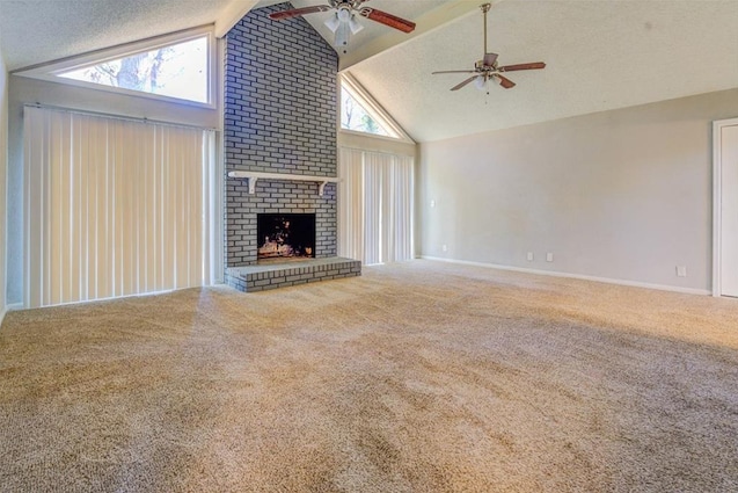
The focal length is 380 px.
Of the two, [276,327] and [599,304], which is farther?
[599,304]

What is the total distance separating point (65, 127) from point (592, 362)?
545 centimetres

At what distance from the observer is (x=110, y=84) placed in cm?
441

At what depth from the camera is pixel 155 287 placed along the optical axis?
4.80 m

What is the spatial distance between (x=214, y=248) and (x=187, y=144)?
141 cm

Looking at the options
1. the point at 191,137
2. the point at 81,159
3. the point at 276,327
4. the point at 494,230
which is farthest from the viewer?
the point at 494,230

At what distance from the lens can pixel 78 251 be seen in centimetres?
425

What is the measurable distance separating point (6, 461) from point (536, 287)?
17.3 feet

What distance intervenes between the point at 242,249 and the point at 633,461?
4920 millimetres

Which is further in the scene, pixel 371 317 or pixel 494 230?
pixel 494 230

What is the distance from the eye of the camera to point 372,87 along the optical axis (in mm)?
6910

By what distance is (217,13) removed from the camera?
469cm

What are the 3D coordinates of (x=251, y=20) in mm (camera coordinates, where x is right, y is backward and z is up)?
(-1646, -5394, 3180)

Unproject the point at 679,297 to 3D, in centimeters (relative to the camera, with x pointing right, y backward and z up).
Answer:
(376, -463, -62)

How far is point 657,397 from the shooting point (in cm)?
214

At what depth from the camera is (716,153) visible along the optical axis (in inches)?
181

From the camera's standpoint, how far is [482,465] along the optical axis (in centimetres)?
155

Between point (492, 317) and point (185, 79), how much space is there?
4764mm

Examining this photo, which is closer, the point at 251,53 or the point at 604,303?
the point at 604,303

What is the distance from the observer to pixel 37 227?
13.1 feet

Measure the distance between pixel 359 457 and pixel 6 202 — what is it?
14.6ft

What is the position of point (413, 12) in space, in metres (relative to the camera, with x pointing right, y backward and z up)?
(0.57, -4.98, 3.05)

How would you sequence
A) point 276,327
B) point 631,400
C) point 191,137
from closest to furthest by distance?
point 631,400 → point 276,327 → point 191,137
